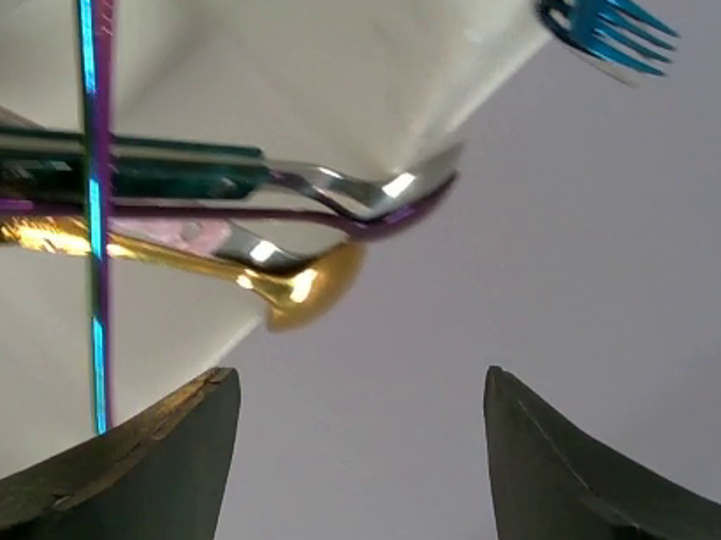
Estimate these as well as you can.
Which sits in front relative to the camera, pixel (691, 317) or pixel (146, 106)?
pixel (146, 106)

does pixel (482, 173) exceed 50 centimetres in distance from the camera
no

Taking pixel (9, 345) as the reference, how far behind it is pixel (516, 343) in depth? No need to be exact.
approx. 9 centimetres

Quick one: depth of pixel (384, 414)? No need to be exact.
approx. 45 centimetres

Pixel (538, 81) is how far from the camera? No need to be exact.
approx. 36 centimetres

